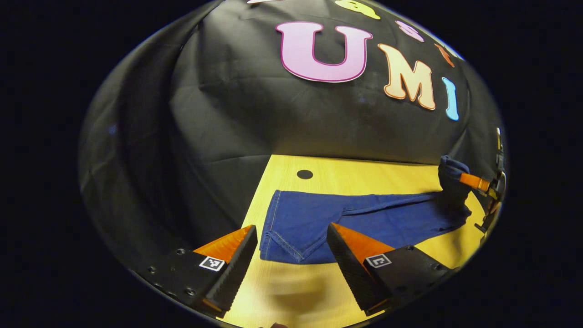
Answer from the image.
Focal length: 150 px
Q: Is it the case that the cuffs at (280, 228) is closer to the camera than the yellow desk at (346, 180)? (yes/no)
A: Yes.
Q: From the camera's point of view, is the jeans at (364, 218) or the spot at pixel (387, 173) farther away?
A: The spot at pixel (387, 173).
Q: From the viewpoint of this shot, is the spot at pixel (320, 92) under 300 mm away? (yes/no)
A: No.
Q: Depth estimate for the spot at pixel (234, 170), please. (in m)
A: 0.608 m.
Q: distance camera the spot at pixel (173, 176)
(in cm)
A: 44.9 cm.
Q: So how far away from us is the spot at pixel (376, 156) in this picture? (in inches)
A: 22.0 in.
